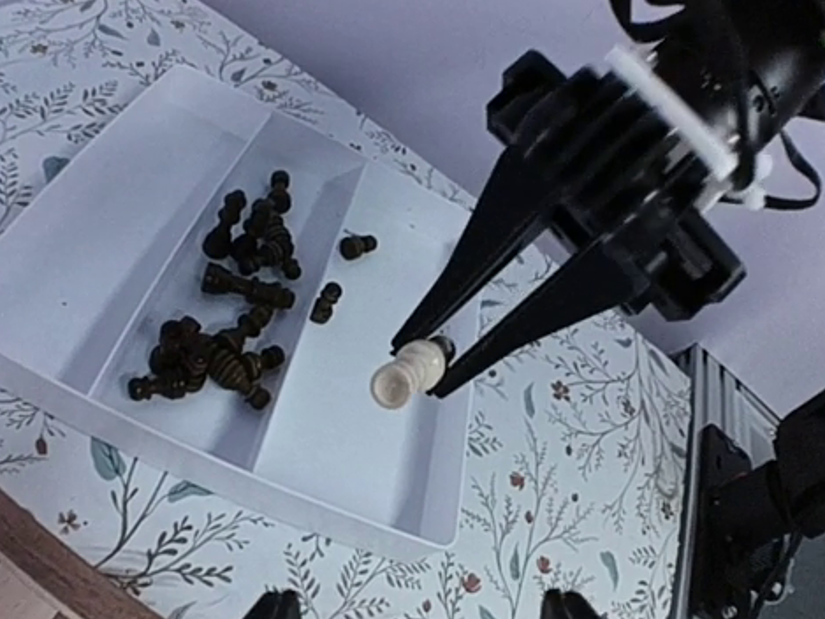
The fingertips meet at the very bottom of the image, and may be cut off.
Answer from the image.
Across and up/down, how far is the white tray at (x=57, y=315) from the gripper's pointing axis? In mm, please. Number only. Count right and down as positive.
-187, 29

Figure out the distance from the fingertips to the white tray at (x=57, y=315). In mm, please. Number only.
262

